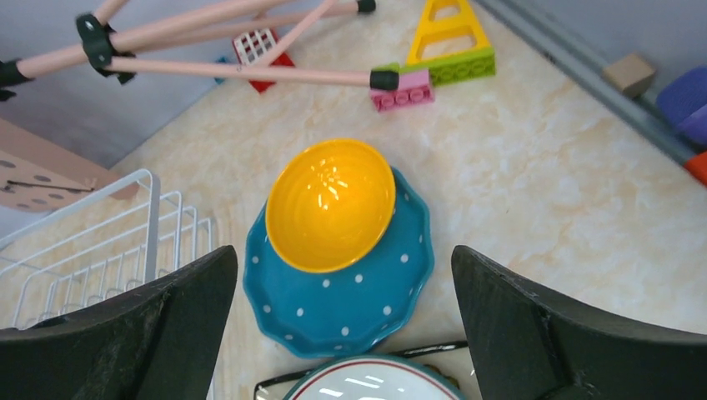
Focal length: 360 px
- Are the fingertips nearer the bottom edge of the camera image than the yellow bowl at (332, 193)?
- Yes.
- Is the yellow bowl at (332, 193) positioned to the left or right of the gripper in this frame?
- Looks like left.
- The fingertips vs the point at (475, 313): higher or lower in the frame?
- In the frame, the fingertips appear higher than the point at (475, 313).
